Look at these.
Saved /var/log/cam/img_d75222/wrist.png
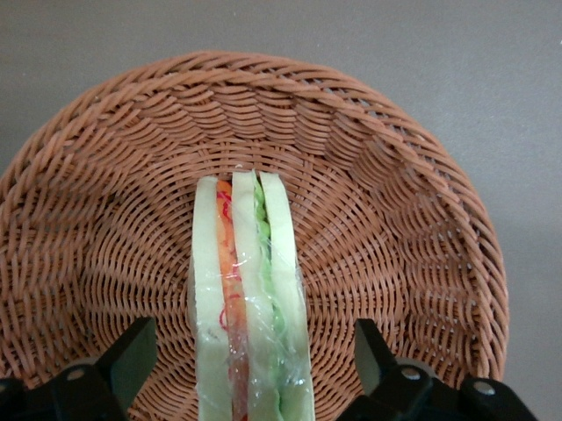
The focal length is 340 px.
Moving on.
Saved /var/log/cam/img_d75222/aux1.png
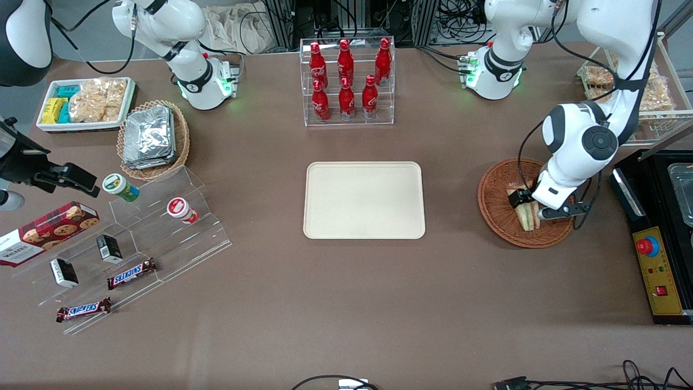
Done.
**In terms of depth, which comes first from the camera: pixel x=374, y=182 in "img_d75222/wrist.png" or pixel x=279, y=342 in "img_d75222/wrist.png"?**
Pixel x=279, y=342 in "img_d75222/wrist.png"

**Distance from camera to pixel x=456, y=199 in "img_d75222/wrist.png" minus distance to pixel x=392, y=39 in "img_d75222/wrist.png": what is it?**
Approx. -4.6 centimetres

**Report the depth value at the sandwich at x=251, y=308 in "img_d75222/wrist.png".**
Approx. 15.4 centimetres

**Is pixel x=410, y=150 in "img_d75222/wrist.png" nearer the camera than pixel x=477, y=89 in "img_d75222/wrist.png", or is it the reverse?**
Pixel x=410, y=150 in "img_d75222/wrist.png"

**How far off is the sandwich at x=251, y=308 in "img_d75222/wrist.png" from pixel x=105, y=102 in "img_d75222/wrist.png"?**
Approx. 12.1 centimetres

